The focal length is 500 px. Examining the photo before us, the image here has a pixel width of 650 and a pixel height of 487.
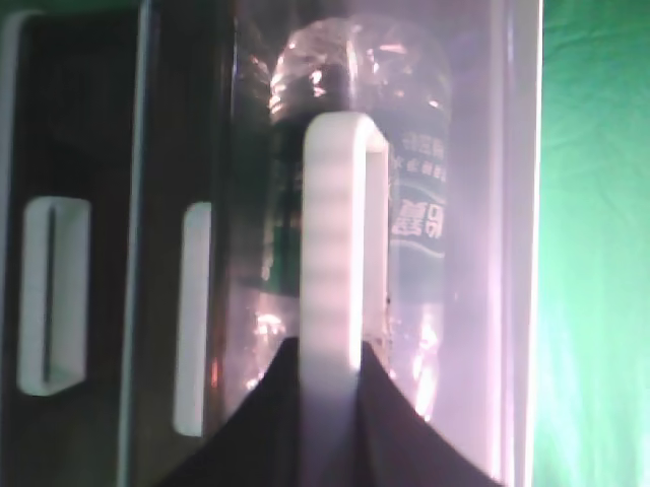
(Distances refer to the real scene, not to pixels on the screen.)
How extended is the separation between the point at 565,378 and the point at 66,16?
447mm

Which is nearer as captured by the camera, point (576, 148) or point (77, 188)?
point (77, 188)

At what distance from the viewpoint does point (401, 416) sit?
81mm

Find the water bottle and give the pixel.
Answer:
[416, 203]

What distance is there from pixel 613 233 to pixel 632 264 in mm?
28

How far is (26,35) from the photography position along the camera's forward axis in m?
0.285

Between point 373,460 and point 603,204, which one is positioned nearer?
point 373,460

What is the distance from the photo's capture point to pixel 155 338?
244 millimetres

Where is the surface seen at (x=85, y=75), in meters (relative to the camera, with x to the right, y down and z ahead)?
(-0.131, -0.082, 0.273)

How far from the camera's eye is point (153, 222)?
248 mm

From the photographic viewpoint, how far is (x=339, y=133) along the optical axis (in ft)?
0.315

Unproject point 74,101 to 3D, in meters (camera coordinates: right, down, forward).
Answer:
(-0.137, -0.067, 0.273)

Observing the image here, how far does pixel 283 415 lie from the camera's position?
0.081m

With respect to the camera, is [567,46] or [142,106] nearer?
[142,106]

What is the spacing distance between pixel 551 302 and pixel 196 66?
34.1cm

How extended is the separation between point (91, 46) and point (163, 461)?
0.220m

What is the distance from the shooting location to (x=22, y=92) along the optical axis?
28.2 cm

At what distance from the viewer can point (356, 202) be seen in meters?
0.094
